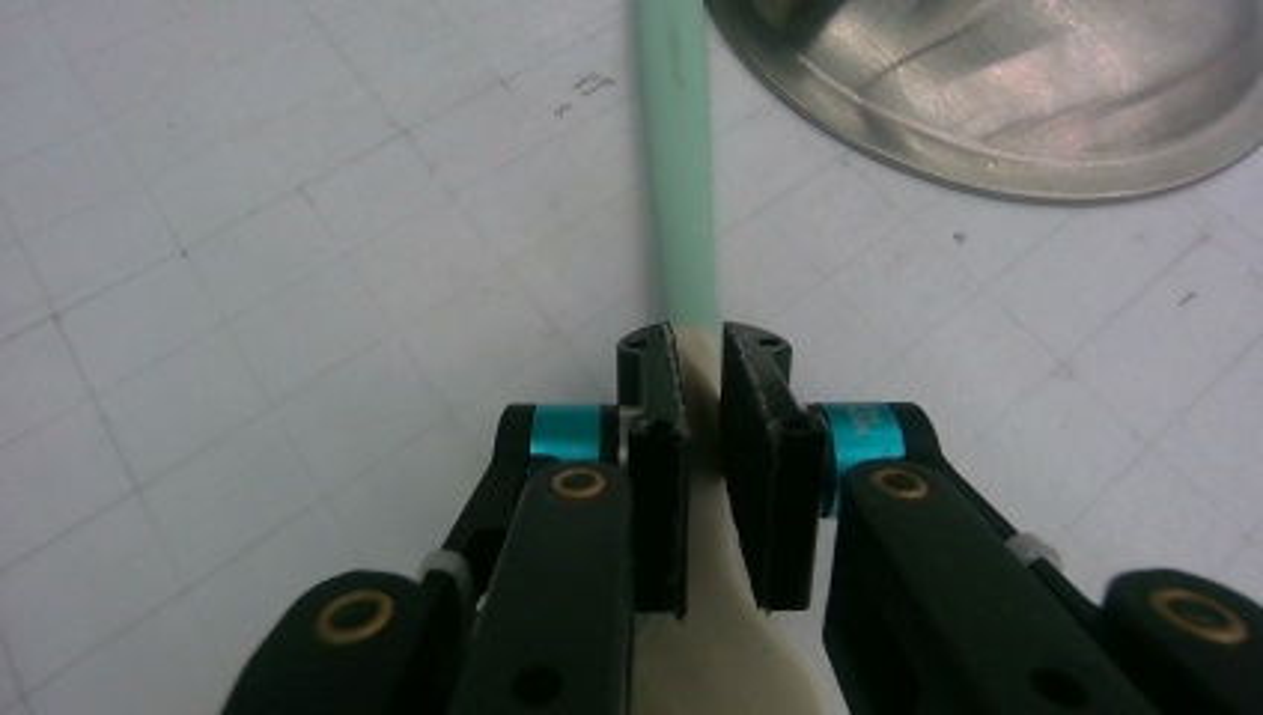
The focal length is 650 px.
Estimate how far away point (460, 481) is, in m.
0.107
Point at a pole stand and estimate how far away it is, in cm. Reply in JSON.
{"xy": [1011, 102], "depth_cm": 13.8}
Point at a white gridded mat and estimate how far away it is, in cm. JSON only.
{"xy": [224, 299], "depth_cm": 11.9}
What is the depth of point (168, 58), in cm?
14.1
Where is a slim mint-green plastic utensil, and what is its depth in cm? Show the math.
Position in the image: (677, 180)
Opposite edges: (646, 168), (709, 165)
Size in pixels = sqrt((709 - 646)**2 + (168 - 165)**2) = 63 px
True size ~ 1.3 cm
Depth = focal length * true size / size in pixels = 650 * 1.3 / 63 = 13.4 cm
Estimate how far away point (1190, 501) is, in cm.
11.0
